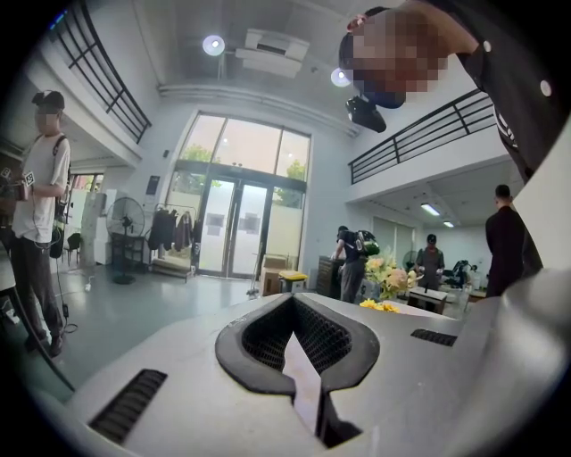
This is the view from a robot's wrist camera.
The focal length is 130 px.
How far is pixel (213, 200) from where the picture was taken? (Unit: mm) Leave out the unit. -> 2880
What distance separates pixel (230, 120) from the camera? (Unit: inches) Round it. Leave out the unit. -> 120
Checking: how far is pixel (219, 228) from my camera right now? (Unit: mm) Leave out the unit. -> 2889
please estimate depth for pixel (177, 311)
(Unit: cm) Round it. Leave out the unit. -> 127
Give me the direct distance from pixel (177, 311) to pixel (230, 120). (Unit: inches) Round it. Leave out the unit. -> 176
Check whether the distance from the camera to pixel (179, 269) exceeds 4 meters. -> no
